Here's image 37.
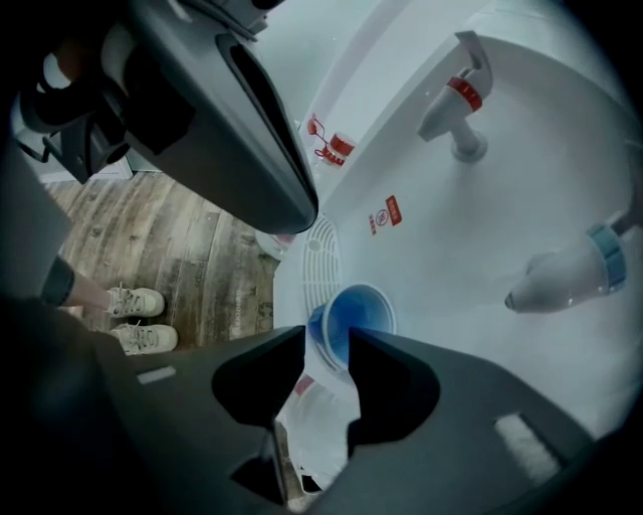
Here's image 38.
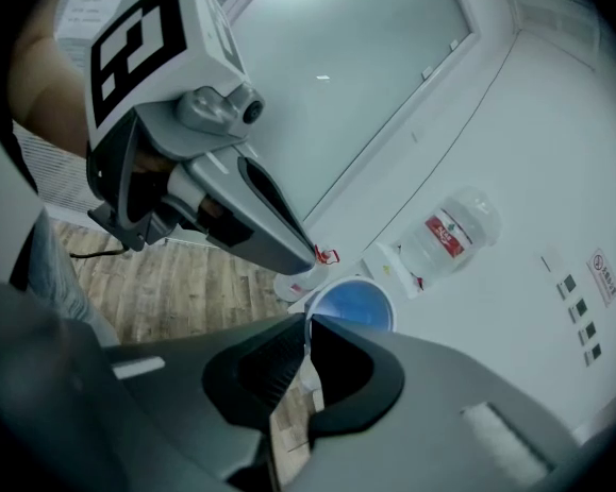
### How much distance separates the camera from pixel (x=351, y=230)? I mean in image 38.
Around 113.3 centimetres.

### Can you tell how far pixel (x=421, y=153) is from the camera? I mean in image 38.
Around 79.3 centimetres.

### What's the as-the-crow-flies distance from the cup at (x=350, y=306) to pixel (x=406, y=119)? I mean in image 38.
Around 109.6 centimetres.

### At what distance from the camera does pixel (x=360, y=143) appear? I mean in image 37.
Around 15.6 centimetres.

